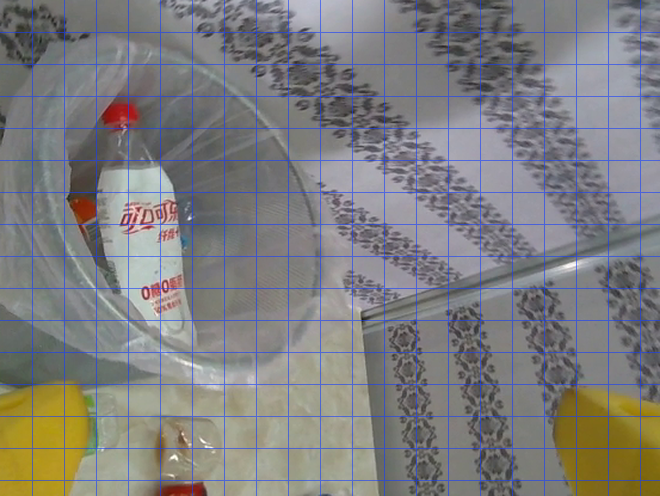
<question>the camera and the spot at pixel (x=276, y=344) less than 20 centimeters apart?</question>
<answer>No.</answer>
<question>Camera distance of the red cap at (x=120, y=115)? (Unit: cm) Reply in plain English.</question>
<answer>From the viewpoint of this photo, the red cap at (x=120, y=115) is 39 centimeters away.</answer>
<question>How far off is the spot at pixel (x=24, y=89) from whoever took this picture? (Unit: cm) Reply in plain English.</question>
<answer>From where the picture was taken, the spot at pixel (x=24, y=89) is about 29 centimeters away.</answer>
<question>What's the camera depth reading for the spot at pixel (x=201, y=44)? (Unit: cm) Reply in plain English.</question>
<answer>The spot at pixel (x=201, y=44) is at a depth of 39 centimeters.</answer>
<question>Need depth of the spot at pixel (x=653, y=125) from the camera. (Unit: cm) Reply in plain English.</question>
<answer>In camera coordinates, the spot at pixel (x=653, y=125) has a depth of 53 centimeters.</answer>
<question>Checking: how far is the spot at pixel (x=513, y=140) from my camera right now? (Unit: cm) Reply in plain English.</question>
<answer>The depth of the spot at pixel (x=513, y=140) is 54 centimeters.</answer>
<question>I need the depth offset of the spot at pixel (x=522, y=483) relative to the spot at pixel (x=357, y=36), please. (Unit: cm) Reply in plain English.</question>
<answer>The spot at pixel (x=522, y=483) sits deeper in the scene than the spot at pixel (x=357, y=36), by 35 centimeters.</answer>
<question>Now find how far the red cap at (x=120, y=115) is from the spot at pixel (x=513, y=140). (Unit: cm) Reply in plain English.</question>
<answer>The vector from the spot at pixel (x=513, y=140) to the red cap at (x=120, y=115) has a length of 42 centimeters.</answer>
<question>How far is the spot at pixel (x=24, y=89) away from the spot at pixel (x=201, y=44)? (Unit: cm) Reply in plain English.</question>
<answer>The actual distance between the spot at pixel (x=24, y=89) and the spot at pixel (x=201, y=44) is close to 15 centimeters.</answer>
